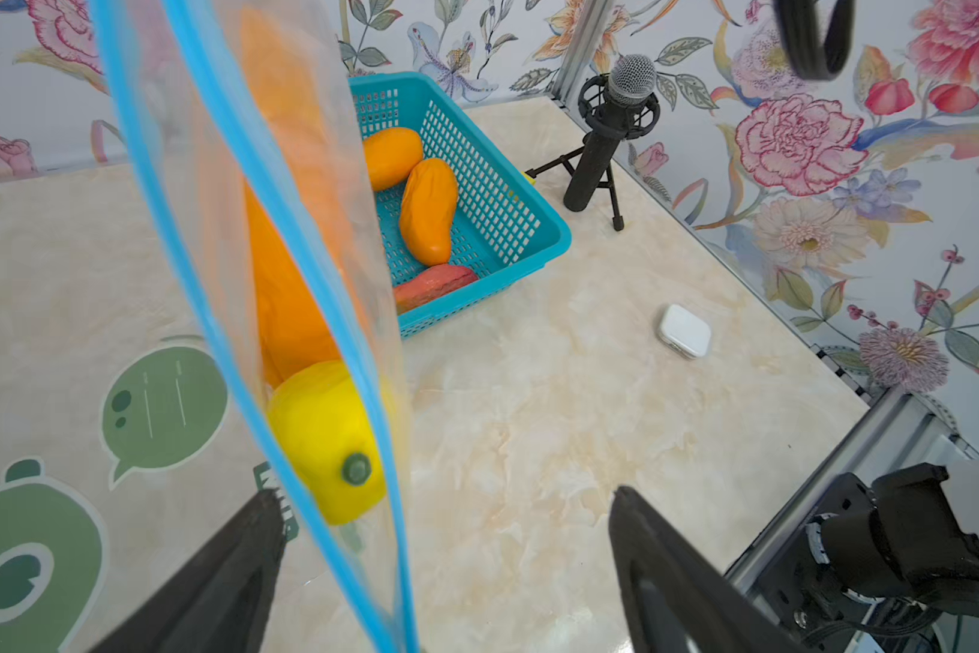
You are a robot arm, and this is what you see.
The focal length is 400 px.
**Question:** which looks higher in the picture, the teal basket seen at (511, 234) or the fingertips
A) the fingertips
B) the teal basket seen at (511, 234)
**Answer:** B) the teal basket seen at (511, 234)

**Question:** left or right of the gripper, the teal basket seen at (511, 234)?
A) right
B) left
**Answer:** A) right

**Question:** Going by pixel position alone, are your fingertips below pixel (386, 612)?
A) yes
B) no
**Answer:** B) no

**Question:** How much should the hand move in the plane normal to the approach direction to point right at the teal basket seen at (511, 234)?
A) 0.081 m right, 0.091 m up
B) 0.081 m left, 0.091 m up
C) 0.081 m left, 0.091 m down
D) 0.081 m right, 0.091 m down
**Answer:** D) 0.081 m right, 0.091 m down

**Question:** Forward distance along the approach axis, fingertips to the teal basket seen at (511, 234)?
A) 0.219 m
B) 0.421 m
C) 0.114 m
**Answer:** B) 0.421 m

